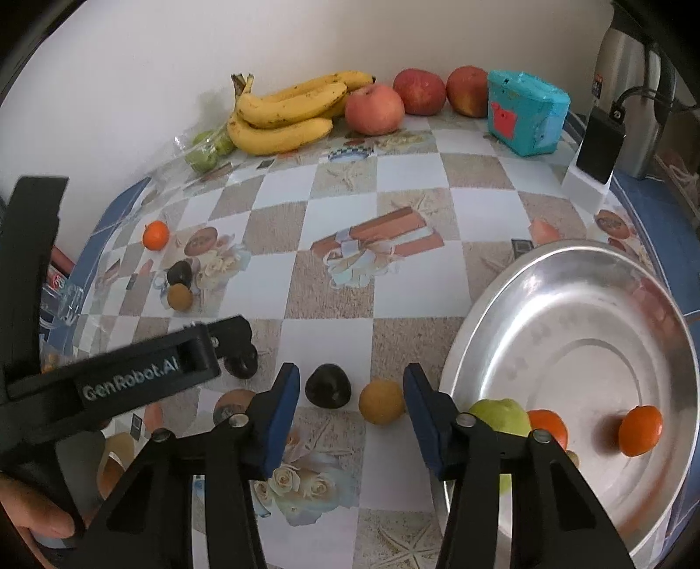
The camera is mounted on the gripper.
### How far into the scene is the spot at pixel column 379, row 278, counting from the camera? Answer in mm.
About 189 mm

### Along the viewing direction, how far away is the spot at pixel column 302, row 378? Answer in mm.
About 170 mm

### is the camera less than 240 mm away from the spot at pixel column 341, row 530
Yes

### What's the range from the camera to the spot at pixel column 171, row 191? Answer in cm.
About 36.4 cm

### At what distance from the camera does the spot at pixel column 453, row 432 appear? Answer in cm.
About 7.3 cm

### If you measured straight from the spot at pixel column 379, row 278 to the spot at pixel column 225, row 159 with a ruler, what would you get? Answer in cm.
About 35.0 cm

